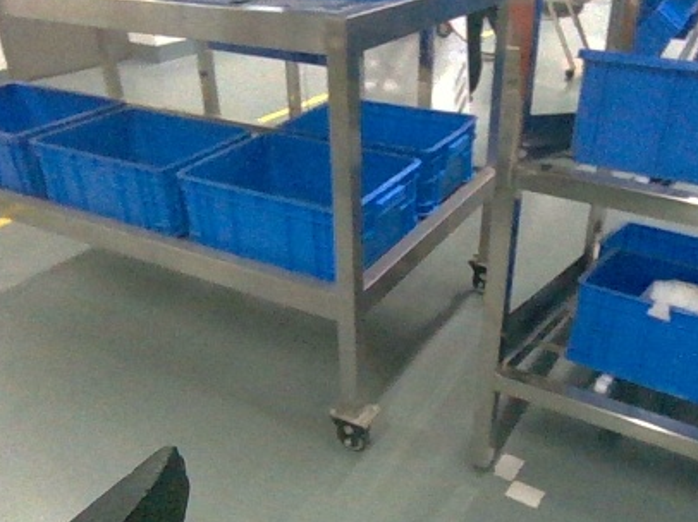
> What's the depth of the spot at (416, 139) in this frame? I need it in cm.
Roughly 187.6 cm.
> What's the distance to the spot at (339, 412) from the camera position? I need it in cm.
Roughly 146.8 cm.
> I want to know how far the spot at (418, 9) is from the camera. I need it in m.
Roughly 1.264 m.
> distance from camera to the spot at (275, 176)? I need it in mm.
Roughly 1782 mm.
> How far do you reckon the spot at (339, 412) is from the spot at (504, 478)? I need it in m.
Roughly 0.372 m.
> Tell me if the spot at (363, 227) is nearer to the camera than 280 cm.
Yep.
